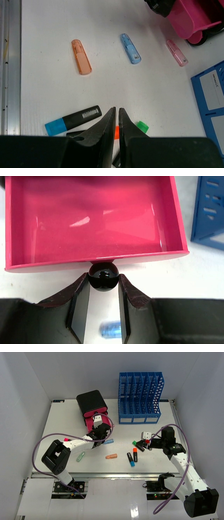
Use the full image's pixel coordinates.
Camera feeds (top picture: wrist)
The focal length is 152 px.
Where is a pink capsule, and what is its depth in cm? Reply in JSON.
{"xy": [177, 52], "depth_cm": 41.8}
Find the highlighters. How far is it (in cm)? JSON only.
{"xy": [73, 119], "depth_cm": 28.5}
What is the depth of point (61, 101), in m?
0.302
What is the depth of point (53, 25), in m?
0.344
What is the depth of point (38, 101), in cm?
28.9
